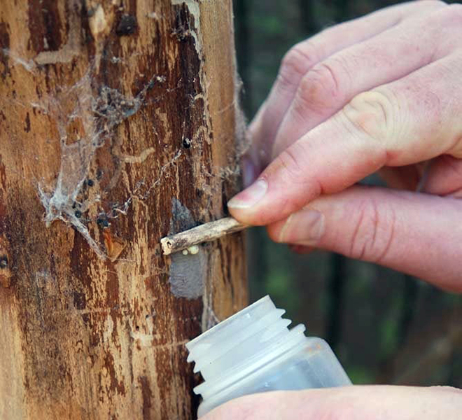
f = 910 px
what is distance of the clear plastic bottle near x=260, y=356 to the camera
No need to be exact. Approximately 12 inches.
